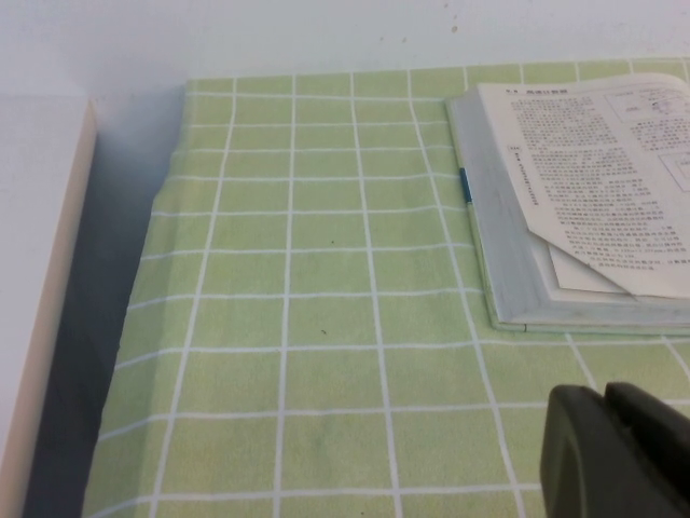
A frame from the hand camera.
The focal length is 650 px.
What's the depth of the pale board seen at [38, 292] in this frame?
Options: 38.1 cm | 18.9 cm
38.1 cm
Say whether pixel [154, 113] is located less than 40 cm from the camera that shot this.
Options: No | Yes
No
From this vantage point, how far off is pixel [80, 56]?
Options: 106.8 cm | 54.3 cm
54.3 cm
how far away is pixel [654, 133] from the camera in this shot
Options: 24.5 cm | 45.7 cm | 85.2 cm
45.7 cm
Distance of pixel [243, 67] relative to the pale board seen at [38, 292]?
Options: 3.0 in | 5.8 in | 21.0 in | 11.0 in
11.0 in
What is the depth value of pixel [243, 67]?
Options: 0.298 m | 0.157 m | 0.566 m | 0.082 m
0.566 m
